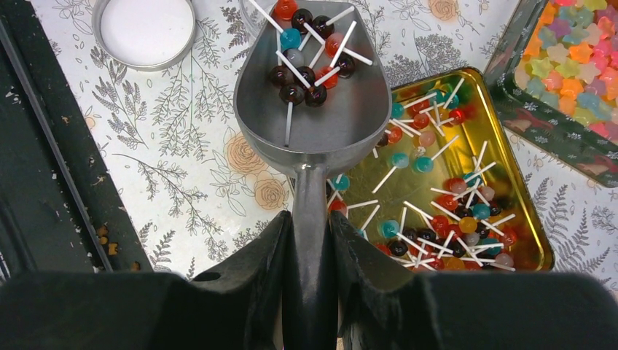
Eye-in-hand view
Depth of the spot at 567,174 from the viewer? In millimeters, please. About 304 millimeters.
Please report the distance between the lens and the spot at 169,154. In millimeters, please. 272 millimeters.
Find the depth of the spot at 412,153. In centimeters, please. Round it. It's roughly 29 centimeters from the lens.
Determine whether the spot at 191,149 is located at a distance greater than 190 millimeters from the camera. Yes.
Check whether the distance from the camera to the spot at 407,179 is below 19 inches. Yes.
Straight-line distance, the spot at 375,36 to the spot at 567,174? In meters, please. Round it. About 0.23 meters, straight-line.
